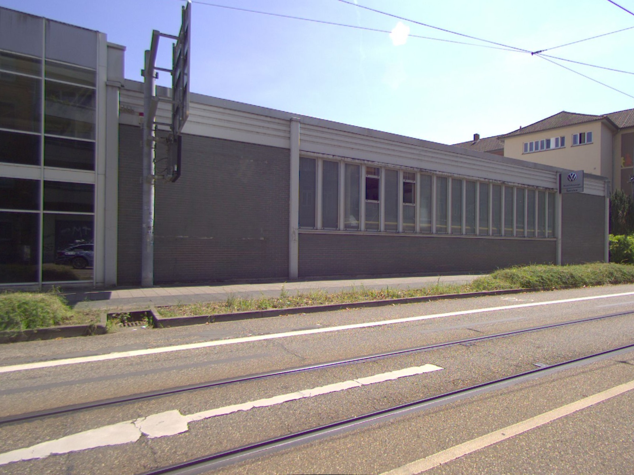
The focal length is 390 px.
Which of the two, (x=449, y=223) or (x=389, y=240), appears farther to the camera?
(x=449, y=223)

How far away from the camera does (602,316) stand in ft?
26.3

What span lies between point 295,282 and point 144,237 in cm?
479

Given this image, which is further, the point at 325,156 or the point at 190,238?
the point at 325,156

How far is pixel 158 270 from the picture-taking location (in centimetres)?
1213

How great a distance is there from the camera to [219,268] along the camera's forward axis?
13.1 meters

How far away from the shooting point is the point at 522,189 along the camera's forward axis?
2162 centimetres

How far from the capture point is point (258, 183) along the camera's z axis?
45.0ft

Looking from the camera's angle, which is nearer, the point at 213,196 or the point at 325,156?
the point at 213,196

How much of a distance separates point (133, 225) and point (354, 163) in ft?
28.2

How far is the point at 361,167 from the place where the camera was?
632 inches

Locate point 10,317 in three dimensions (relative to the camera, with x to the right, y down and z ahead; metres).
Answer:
(-4.84, 1.21, 6.30)

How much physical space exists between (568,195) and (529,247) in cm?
531

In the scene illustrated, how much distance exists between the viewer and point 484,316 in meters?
7.90

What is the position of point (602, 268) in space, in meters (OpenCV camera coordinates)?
(11.86, 1.23, 15.84)

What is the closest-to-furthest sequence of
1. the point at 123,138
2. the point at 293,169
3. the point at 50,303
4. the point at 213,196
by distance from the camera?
the point at 50,303 → the point at 123,138 → the point at 213,196 → the point at 293,169

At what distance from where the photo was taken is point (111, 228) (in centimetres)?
1139

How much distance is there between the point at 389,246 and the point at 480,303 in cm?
732

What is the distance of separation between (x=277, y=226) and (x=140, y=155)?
491 centimetres

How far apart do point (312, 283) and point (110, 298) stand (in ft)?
18.8

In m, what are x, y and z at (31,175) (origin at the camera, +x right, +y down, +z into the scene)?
(-7.52, -1.58, 10.53)

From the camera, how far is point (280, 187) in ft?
46.6

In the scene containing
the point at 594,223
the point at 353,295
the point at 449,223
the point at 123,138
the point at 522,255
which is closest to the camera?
the point at 353,295
